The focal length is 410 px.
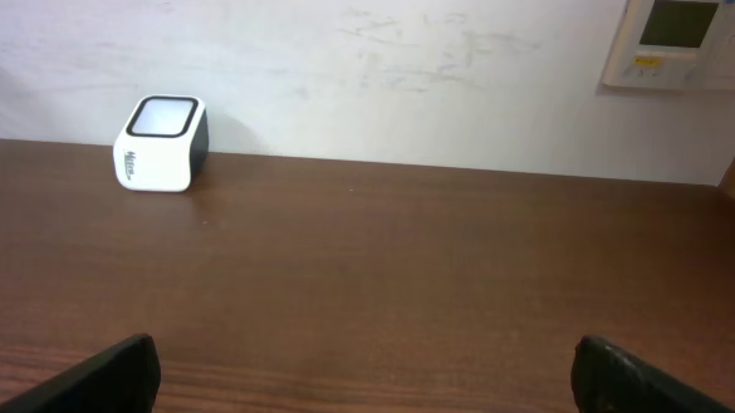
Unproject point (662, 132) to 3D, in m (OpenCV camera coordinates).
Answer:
(0.434, -0.109, 0.602)

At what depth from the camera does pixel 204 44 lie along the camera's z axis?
0.55 meters

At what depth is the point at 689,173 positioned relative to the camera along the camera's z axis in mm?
637

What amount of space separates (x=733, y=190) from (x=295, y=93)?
0.67 meters

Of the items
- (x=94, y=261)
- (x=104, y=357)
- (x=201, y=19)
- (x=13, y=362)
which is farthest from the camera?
(x=201, y=19)

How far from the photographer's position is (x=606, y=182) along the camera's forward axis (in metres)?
0.64

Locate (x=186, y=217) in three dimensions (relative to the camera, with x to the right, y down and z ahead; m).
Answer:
(-0.206, 0.013, 0.459)

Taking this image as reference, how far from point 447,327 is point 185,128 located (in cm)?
39.4

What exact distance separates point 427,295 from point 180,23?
47.7 centimetres

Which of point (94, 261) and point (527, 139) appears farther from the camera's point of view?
point (527, 139)

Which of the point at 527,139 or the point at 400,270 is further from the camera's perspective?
the point at 527,139

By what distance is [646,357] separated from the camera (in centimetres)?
32.9

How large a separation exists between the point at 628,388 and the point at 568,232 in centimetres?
46.0

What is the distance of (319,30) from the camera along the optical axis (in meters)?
0.54

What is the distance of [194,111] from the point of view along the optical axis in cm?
53.1

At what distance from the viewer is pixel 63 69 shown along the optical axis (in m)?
0.57

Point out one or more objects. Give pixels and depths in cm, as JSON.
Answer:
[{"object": "panel", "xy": [680, 34], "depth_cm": 50.4}, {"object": "white wall", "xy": [401, 59], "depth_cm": 55.8}]

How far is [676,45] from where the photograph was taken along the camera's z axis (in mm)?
512
